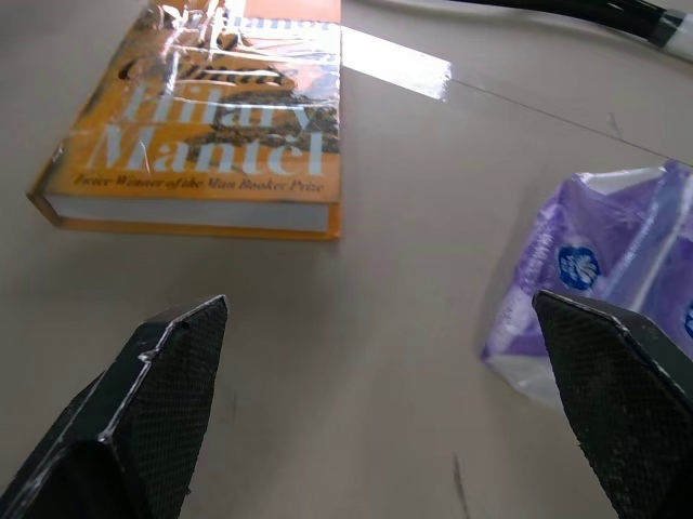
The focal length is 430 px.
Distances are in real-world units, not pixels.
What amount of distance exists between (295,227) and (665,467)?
190mm

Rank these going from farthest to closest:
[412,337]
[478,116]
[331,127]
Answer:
1. [478,116]
2. [331,127]
3. [412,337]

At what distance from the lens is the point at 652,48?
0.378m

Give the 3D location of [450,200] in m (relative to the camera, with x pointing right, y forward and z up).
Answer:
(0.063, 0.250, 0.035)

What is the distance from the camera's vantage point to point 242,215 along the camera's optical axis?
0.726ft

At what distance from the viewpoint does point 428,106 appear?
0.301 meters

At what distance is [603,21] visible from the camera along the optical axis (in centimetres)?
38.0

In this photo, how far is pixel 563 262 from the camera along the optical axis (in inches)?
8.17

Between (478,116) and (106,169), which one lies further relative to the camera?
(478,116)

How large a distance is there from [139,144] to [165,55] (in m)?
0.086

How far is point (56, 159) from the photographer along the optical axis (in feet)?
0.715

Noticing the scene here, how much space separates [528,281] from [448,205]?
6.5 centimetres

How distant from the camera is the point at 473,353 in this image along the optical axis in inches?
7.74

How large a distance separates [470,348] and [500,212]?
0.091 m

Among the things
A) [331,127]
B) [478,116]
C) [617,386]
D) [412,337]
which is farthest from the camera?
[478,116]

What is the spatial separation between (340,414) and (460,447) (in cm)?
5.0

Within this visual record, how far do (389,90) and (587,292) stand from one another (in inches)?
7.73

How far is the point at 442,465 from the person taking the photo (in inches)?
6.58

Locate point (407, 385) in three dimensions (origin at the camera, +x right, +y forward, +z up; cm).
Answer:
(2.8, 18.6, -5.5)

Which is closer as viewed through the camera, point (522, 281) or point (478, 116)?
point (522, 281)

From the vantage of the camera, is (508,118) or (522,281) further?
(508,118)

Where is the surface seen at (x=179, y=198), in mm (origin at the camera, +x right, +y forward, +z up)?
(-81, 209, 31)

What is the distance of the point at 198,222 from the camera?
0.225 meters
